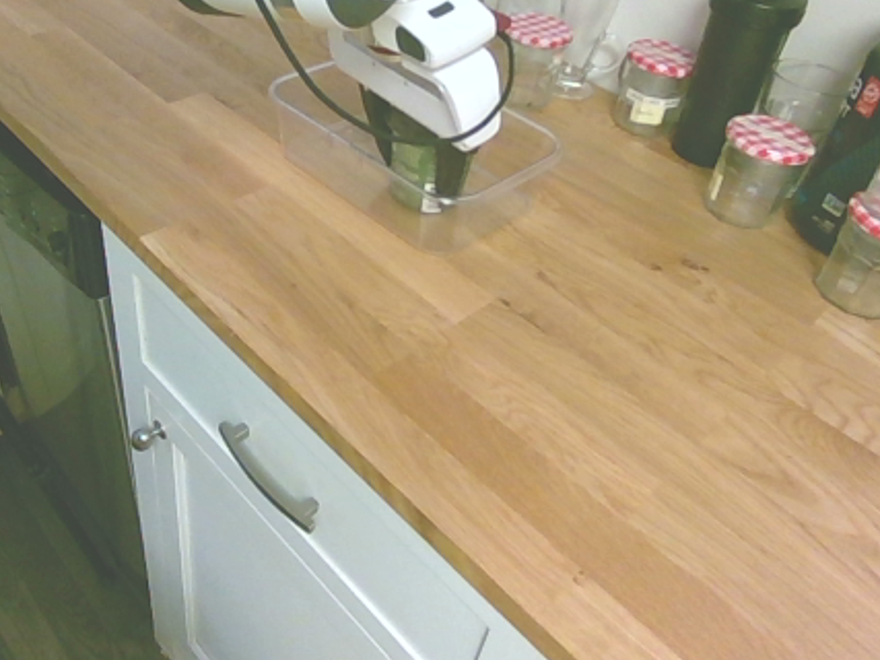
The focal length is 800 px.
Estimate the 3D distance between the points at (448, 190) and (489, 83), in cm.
13.5
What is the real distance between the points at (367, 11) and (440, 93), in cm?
13.5
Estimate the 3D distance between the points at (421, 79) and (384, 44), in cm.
4.6
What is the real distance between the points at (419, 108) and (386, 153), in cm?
12.2
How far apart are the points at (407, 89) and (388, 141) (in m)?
0.11
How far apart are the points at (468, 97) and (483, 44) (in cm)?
4.1
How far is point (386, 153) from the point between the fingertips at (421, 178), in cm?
4.3
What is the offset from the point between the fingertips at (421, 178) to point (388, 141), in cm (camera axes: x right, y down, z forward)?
-3.2, -3.6, 0.4
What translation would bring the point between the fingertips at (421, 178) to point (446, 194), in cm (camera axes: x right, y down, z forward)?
1.9, 1.9, -4.7
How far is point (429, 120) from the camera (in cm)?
66.5
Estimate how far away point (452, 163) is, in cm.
70.0
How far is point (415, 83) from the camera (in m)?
0.66
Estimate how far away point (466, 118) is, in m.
0.62
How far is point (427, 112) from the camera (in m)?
0.66
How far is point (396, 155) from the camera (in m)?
0.80
